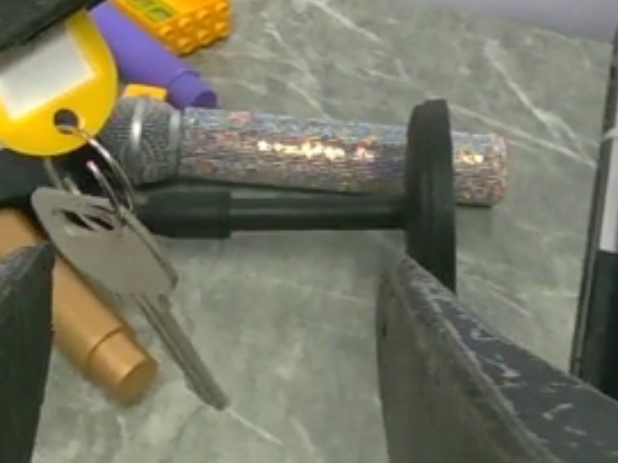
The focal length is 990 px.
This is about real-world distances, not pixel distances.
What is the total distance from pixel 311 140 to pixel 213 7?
6.52 inches

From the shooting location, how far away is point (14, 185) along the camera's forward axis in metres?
0.491

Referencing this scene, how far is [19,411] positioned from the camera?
129 millimetres

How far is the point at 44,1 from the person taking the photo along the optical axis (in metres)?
0.129

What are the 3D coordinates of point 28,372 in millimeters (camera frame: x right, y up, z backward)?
(-38, -19, -132)

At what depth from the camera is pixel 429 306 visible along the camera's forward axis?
0.120 m

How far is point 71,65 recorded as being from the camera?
13.7 centimetres

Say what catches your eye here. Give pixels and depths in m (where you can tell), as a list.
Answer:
- microphone (293, 151): 0.552 m
- keyring (76, 174)
- yellow tag (1, 71): 0.133 m
- keys (122, 270)

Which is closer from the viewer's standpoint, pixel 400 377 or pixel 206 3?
pixel 400 377

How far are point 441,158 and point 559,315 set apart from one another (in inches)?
5.19

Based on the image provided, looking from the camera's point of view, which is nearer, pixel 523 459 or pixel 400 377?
pixel 523 459

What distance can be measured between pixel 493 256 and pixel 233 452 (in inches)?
7.52

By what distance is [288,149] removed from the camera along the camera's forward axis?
55.2 cm

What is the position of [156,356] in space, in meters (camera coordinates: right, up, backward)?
(-0.075, -0.060, -0.480)

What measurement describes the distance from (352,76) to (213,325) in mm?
237

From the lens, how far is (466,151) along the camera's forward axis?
0.563m

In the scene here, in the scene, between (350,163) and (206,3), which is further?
(206,3)

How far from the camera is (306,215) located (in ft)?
1.622
